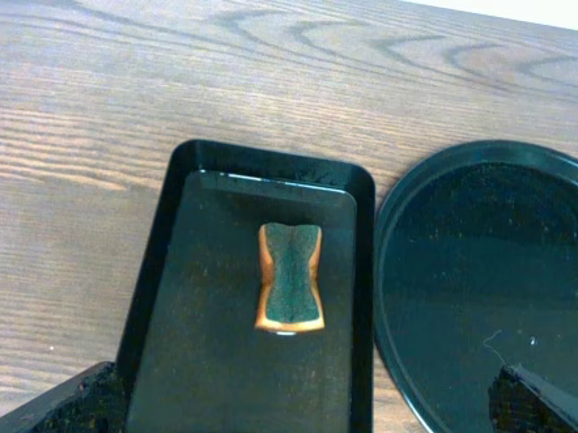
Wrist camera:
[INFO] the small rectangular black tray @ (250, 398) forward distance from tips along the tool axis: 17.3cm
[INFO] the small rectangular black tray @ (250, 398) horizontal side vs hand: Left
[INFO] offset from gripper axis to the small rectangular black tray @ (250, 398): Left: 4.5cm, then down: 18.9cm
